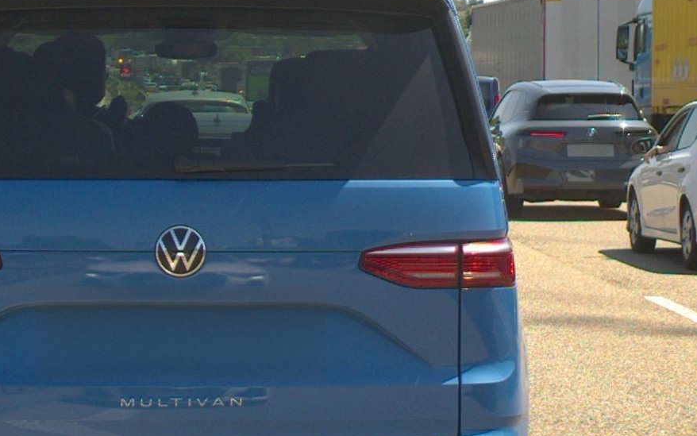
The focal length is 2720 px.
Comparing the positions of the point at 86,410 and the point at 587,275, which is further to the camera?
the point at 587,275

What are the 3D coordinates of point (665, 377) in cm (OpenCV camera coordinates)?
(169, 84, 1461)

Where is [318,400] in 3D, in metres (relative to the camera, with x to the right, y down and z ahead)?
(-0.08, 0.46, 7.00)

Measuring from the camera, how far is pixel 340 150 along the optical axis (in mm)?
7083

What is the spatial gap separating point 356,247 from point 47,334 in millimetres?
827

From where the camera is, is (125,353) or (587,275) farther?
(587,275)

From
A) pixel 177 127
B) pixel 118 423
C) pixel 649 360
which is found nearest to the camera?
pixel 118 423

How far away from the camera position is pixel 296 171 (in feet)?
23.5

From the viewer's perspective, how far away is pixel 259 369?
7116 mm

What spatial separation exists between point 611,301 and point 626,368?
4892 millimetres

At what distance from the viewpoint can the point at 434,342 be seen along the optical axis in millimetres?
7036

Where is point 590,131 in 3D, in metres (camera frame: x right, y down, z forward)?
(2.89, -1.03, 32.64)

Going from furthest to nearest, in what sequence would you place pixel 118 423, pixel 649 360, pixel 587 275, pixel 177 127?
pixel 587 275 > pixel 649 360 > pixel 177 127 > pixel 118 423

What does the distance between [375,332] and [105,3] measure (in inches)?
43.0

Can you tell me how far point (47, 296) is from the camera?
22.8 feet

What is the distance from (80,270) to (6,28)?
0.66 metres

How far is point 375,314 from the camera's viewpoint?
7000 millimetres

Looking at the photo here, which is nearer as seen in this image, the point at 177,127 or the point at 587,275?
the point at 177,127

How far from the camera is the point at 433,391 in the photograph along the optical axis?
276 inches

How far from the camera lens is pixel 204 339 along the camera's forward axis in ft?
23.2

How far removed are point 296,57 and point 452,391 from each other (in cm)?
95

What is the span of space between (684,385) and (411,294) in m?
7.41

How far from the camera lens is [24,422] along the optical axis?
274 inches
